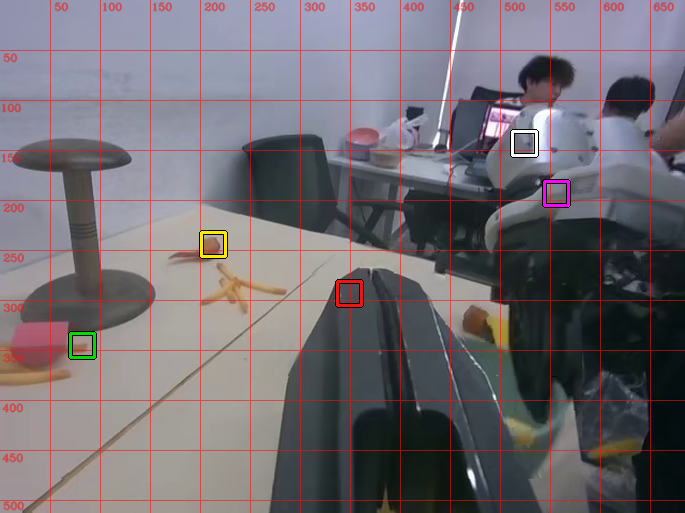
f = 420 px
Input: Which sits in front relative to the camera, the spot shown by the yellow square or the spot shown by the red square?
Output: spot shown by the red square
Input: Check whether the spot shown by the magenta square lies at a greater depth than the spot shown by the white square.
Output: Nope.
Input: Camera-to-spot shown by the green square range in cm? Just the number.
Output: 43.7
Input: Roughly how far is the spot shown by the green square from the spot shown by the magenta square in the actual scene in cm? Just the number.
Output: 46.0
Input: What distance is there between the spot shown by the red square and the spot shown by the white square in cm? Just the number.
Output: 23.1
